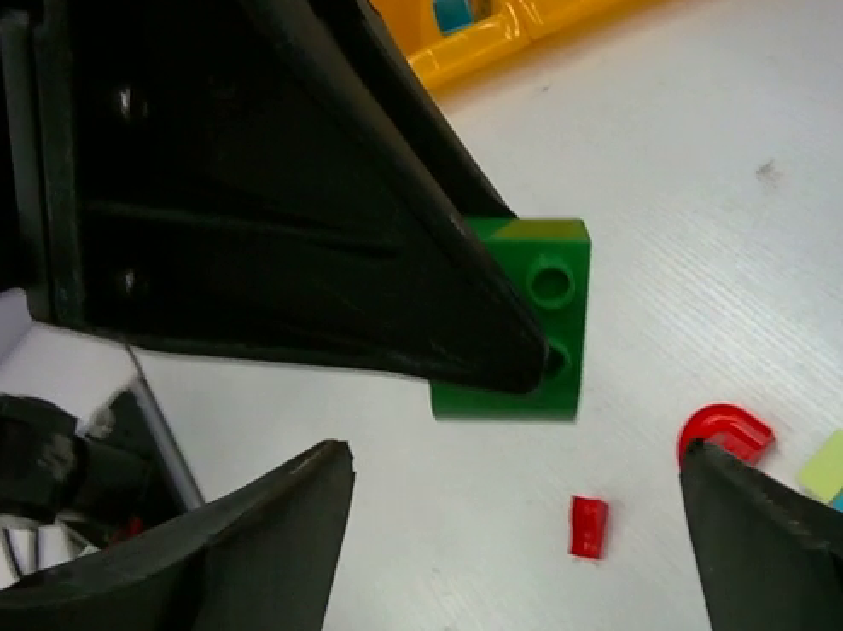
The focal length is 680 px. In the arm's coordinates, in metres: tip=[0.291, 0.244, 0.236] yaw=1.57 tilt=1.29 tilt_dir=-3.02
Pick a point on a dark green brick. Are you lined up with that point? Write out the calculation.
Dark green brick: pixel (543, 253)
Spot straight below the gripper: (513, 454)
Gap right in the picture ≈ 0.022 m
Gap up in the picture ≈ 0.027 m
Picture right, in the arm's axes = (cos(yaw), sin(yaw)) = (cos(1.57), sin(1.57)) = (0.001, 1.000)
Picture up, in the arm's axes = (-sin(yaw), cos(yaw)) = (-1.000, 0.001)
Move = gap right × picture right + gap up × picture up = 0.022 × (0.001, 1.000) + 0.027 × (-1.000, 0.001) = (-0.027, 0.022) m
Target = tip + move = (0.291, 0.244) + (-0.027, 0.022) = (0.264, 0.266) m
Length of the move = √((-0.027)² + 0.022²) = 0.035 m
Lined up (within 0.02 m)? 0.035 ≥ 0.02, so no
